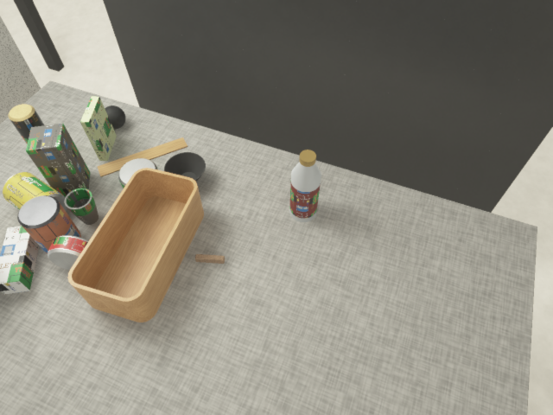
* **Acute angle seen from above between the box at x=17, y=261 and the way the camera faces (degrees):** 9°
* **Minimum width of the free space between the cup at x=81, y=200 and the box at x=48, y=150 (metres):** 0.04 meters
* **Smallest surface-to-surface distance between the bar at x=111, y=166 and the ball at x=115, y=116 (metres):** 0.09 meters
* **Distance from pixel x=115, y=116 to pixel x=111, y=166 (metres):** 0.13 meters
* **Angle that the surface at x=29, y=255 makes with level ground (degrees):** 89°
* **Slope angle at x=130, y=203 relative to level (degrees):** 90°
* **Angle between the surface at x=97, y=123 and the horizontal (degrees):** 90°
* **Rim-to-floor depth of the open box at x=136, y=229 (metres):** 0.09 meters
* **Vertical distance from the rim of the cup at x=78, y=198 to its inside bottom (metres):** 0.07 meters
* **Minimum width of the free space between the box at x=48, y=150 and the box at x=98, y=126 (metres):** 0.04 meters
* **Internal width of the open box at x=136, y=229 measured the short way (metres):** 0.13 meters
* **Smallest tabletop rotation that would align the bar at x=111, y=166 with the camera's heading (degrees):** 63°
